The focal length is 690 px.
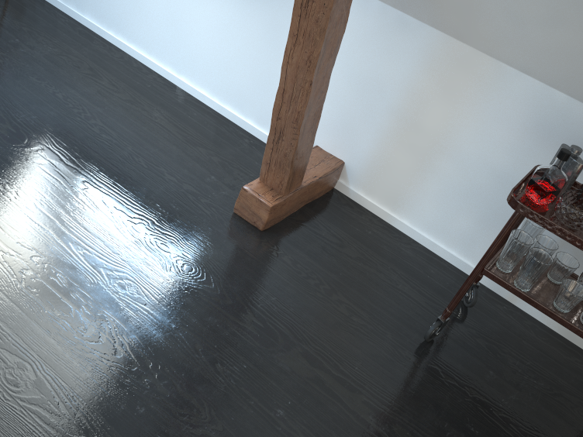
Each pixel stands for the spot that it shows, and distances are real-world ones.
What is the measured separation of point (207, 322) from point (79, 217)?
28.4 inches

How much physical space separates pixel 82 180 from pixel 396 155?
1440 mm

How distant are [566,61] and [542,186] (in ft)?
1.63

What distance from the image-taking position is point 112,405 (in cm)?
216

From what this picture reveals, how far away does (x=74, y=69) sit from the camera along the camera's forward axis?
3.70m

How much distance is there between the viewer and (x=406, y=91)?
3095 mm

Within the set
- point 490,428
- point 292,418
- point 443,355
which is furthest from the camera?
point 443,355

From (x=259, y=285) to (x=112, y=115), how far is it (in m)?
1.29

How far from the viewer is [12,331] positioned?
7.42ft

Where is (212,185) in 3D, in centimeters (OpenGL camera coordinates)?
(-37, 16, -322)

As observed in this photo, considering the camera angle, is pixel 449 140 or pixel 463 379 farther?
pixel 449 140

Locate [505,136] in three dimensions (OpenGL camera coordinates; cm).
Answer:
(90, 34, -292)

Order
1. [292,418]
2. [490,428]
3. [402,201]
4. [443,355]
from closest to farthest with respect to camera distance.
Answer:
[292,418] → [490,428] → [443,355] → [402,201]

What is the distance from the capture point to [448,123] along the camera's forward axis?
120 inches

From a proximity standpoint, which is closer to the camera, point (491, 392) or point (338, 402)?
point (338, 402)

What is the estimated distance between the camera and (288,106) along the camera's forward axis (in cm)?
277

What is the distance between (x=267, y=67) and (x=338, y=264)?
112cm

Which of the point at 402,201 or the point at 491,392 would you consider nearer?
the point at 491,392

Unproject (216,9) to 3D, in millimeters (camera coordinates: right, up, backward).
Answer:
(-389, 1087, -3529)

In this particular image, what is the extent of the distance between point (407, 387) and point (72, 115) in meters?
2.03

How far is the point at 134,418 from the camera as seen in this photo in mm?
2149

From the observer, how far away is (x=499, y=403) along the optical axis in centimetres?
267

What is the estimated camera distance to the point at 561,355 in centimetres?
300
